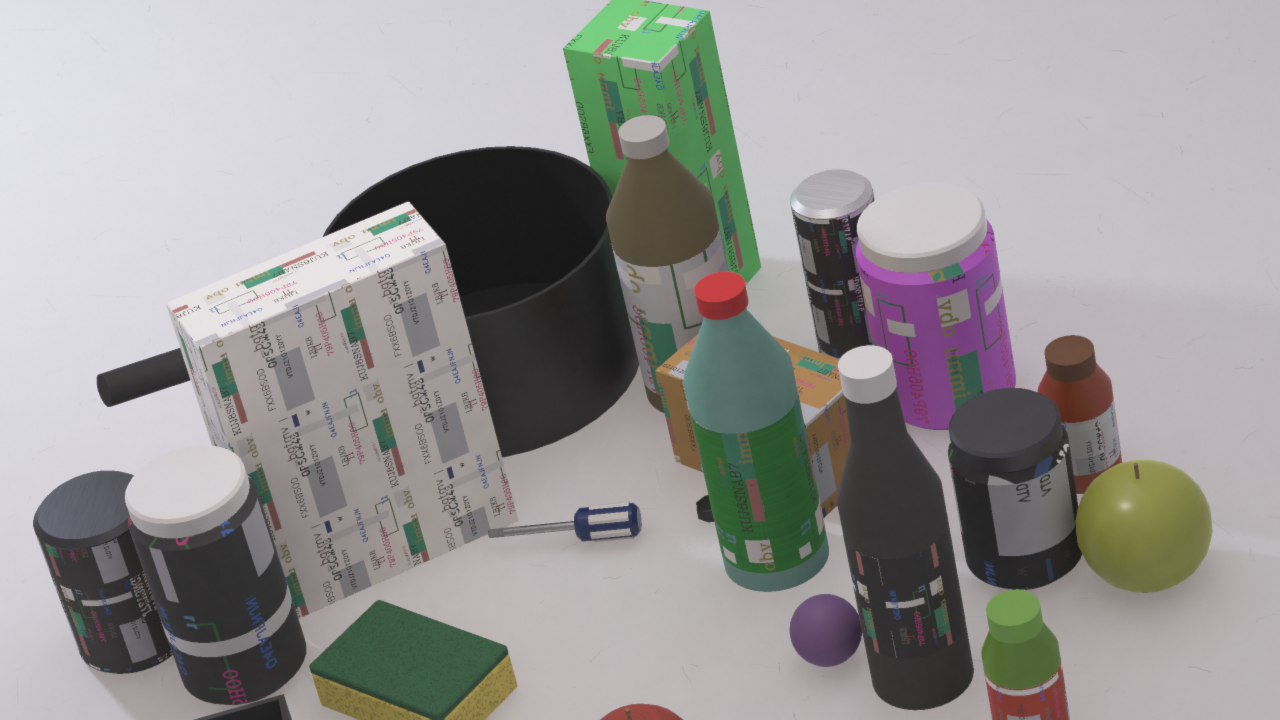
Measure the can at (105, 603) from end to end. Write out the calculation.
True span ≈ 12.6 cm
Edge pixels: (78, 476), (120, 673)
Span in the image = √((120 - 78)² + (673 - 476)²) = 201 px
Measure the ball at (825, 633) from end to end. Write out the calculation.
True span ≈ 4.2 cm
Edge pixels: (825, 594), (825, 666)
Span in the image = 666 - 594 = 72 px
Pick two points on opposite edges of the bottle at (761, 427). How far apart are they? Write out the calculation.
True span ≈ 6.4 cm
Edge pixels: (697, 442), (803, 419)
Span in the image = √((803 - 697)² + (442 - 419)²) = 108 px
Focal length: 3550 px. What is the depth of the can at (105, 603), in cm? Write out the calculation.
Depth = focal length × true span / span in the image = 3550 × 12.6 / 201 = 222.5 cm
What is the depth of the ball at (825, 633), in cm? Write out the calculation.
Depth = focal length × true span / span in the image = 3550 × 4.2 / 72 = 207.1 cm
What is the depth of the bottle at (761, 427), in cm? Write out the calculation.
Depth = focal length × true span / span in the image = 3550 × 6.4 / 108 = 210.4 cm
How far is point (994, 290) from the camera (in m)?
2.210
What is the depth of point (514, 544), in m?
2.242
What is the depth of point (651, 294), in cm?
225.9
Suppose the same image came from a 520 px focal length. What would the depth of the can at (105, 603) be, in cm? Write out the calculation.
Depth = focal length × true span / span in the image = 520 × 12.6 / 201 = 32.6 cm
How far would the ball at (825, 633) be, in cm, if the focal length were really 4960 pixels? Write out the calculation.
Depth = focal length × true span / span in the image = 4960 × 4.2 / 72 = 289.3 cm
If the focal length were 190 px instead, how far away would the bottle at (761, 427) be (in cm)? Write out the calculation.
Depth = focal length × true span / span in the image = 190 × 6.4 / 108 = 11.3 cm
